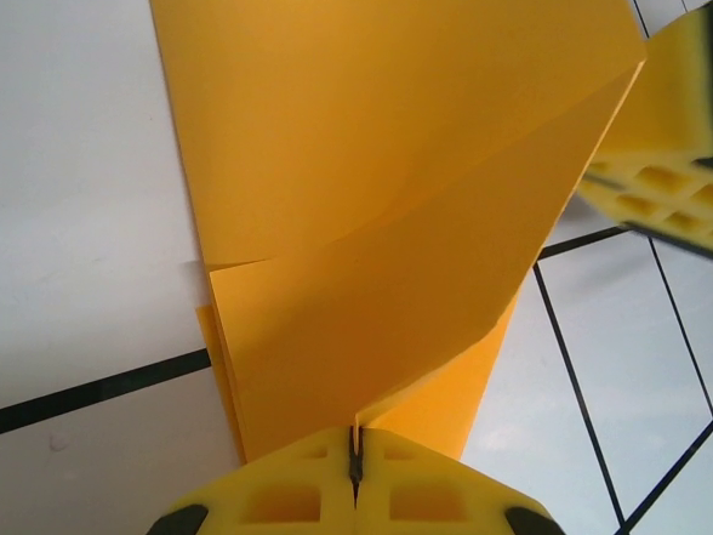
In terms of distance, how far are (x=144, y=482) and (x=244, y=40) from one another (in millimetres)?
102

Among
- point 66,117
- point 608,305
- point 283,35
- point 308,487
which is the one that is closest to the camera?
point 308,487

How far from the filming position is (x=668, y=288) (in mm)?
233

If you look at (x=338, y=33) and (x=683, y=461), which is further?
(x=683, y=461)

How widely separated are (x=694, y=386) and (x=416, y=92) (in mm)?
196

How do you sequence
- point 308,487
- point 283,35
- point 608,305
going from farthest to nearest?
point 608,305
point 283,35
point 308,487

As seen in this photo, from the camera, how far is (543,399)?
0.157 m

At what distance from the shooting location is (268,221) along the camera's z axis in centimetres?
11.5

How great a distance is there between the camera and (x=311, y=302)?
113 millimetres

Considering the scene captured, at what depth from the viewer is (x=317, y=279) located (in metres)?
0.116

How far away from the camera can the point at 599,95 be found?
0.113m

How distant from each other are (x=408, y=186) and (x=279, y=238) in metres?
0.038

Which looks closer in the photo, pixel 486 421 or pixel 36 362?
pixel 36 362

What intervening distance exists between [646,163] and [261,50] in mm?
96

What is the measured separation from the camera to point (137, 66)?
107 mm

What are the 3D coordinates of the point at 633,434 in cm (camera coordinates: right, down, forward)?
(10.7, 6.4, 18.3)

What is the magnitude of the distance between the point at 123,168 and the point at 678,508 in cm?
22.9

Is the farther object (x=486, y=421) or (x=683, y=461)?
(x=683, y=461)

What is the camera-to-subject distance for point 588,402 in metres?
0.171

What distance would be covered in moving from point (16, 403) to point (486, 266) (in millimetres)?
98

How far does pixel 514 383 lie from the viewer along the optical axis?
0.151m

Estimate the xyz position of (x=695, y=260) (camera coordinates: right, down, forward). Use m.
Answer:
(0.184, -0.004, 0.260)

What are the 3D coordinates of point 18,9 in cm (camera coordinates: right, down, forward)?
(-6.8, -5.2, 9.5)
